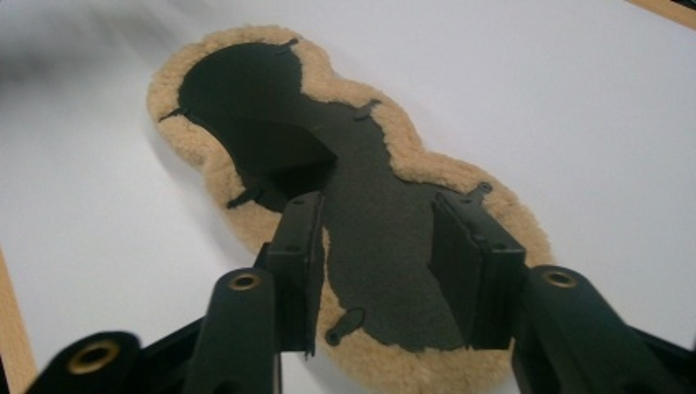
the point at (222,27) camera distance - 33.0 cm
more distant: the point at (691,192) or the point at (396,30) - the point at (396,30)
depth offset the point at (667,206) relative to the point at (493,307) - 14.8 cm
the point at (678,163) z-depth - 23.8 cm
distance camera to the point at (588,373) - 4.8 cm
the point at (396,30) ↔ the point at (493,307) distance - 29.6 cm
